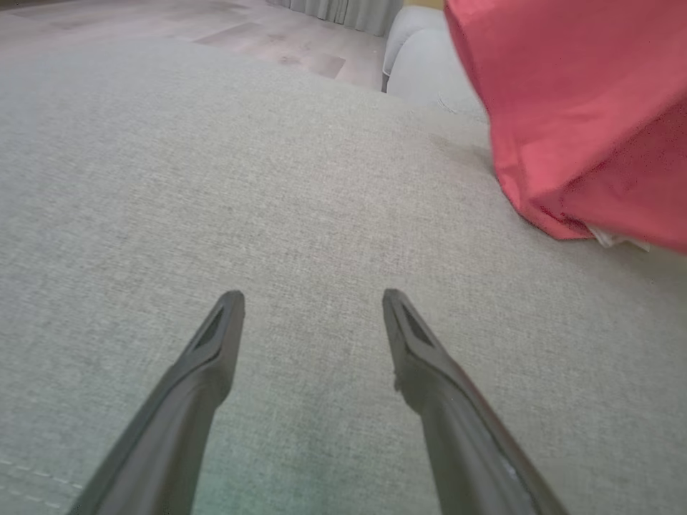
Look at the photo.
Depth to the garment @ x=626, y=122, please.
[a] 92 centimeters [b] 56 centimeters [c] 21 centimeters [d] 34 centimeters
c
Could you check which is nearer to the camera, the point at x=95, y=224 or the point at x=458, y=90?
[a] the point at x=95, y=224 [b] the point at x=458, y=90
a
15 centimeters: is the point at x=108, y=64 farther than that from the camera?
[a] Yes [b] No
a
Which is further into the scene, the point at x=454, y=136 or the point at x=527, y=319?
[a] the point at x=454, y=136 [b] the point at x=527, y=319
a
